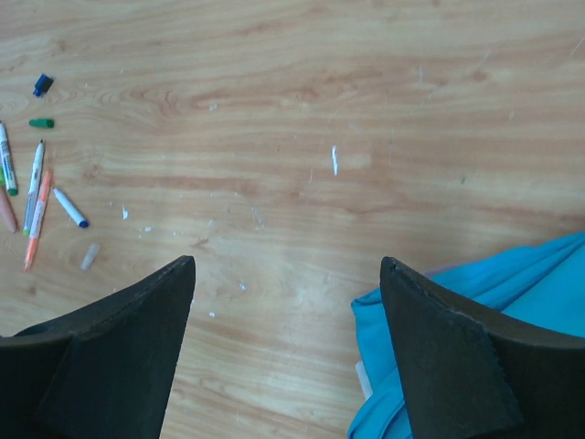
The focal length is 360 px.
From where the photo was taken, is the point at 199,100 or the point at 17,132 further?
the point at 17,132

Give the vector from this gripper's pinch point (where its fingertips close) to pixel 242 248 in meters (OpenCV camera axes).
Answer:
(-0.039, 0.010, 0.194)

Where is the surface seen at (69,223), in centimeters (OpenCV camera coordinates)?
(-27.7, 0.8, 44.4)

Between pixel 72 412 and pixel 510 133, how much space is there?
310mm

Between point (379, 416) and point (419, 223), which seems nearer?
point (379, 416)

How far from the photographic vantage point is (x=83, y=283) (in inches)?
16.42

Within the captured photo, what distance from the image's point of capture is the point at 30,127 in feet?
1.681

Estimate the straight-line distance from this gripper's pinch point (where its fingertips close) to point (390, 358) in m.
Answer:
0.151

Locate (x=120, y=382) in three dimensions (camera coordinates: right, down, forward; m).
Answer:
(-0.041, 0.040, 0.086)

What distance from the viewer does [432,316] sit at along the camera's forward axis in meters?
0.094

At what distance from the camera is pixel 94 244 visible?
1.380 ft

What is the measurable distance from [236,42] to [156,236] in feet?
0.757

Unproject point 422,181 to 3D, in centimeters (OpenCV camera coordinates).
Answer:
(10.8, -2.9, 29.0)

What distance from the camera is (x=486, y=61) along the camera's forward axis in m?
0.286

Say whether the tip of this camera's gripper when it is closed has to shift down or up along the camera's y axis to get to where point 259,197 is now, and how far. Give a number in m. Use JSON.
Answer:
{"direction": "up", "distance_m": 0.039}

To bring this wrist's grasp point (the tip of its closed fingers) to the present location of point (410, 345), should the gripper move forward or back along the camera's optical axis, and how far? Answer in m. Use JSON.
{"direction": "back", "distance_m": 0.038}

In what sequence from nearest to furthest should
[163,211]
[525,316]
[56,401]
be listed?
[56,401]
[525,316]
[163,211]

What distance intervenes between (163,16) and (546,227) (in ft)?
1.548

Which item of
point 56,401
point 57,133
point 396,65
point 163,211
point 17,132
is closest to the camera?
point 56,401

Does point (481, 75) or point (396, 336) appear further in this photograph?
point (481, 75)

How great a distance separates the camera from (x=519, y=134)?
10.56 inches

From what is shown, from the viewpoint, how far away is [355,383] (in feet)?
0.927

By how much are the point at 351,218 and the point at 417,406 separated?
0.209 meters

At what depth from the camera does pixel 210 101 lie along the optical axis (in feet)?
1.281

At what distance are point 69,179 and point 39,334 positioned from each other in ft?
1.512

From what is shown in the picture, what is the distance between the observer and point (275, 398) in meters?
0.306

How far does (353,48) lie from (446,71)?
0.292 feet
